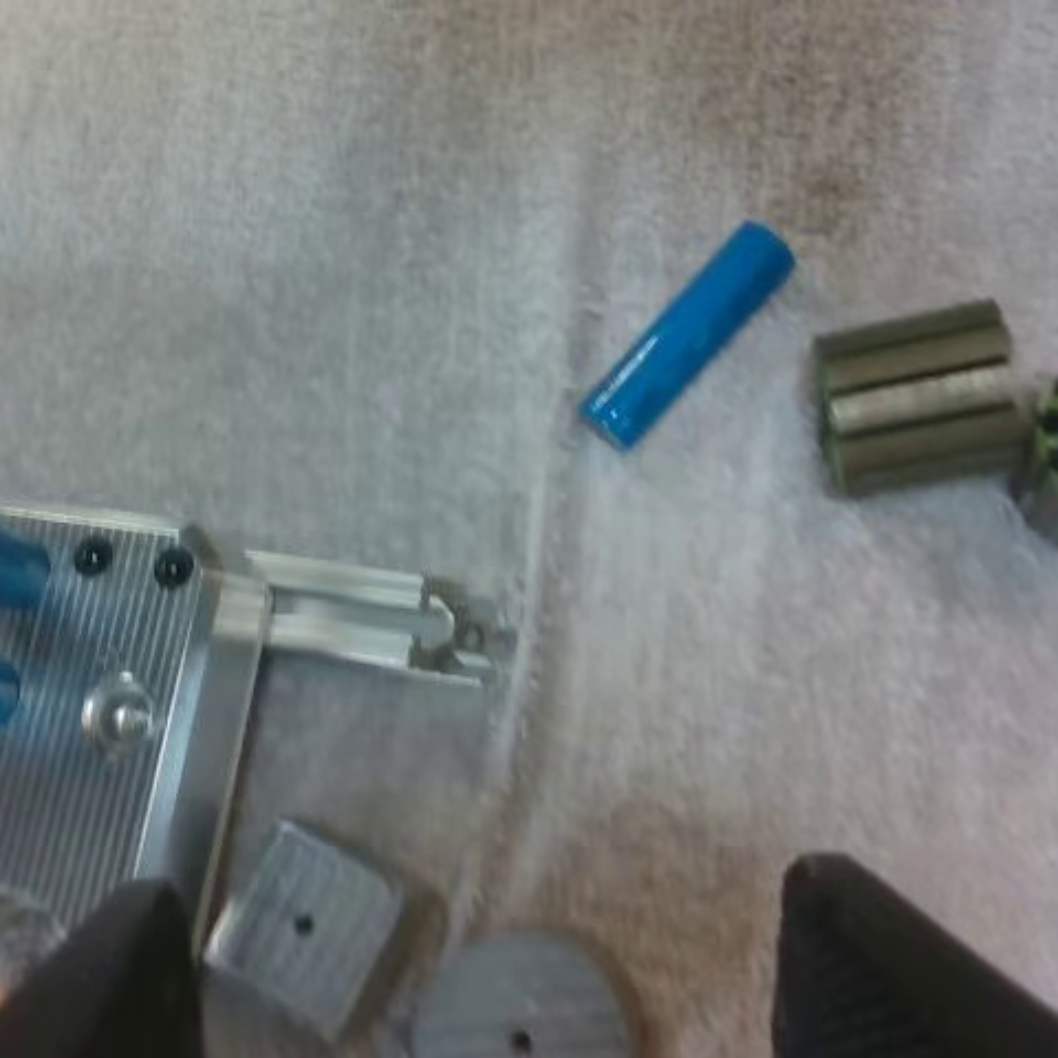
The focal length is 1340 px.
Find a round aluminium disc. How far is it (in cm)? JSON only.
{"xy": [519, 992], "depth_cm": 30.8}
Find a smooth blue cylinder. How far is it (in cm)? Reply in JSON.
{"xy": [754, 263], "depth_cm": 34.2}
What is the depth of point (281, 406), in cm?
38.8
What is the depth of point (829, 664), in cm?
33.2
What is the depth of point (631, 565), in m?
0.350
